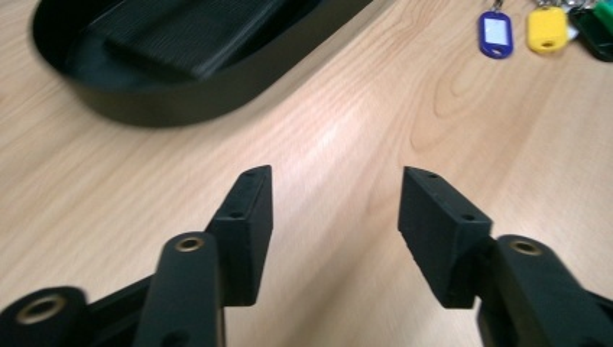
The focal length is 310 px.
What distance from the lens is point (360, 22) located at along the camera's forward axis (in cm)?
22.8

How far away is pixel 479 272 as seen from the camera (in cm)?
7.3

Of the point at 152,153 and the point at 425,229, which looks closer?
the point at 425,229

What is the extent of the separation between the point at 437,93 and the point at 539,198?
0.265 feet

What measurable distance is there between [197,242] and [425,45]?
0.681 feet

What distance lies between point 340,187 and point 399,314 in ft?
0.209

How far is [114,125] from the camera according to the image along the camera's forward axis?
181 millimetres

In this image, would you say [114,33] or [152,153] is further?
[114,33]

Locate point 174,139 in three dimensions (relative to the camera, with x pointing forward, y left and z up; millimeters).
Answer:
(176, 75, 19)

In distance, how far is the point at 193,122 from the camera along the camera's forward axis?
0.179m

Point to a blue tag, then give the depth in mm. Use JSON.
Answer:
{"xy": [496, 33], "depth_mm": 215}

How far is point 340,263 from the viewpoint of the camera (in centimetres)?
14.1

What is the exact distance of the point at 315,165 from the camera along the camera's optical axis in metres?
0.167

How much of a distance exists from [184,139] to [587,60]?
26.2 centimetres

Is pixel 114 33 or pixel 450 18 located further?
pixel 450 18

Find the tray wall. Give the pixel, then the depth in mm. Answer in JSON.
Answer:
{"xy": [179, 101], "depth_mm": 163}

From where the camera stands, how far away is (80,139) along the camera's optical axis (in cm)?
17.7

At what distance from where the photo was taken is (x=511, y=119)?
182mm

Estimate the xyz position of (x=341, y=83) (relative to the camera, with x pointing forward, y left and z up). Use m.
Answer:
(0.198, -0.022, 0.057)
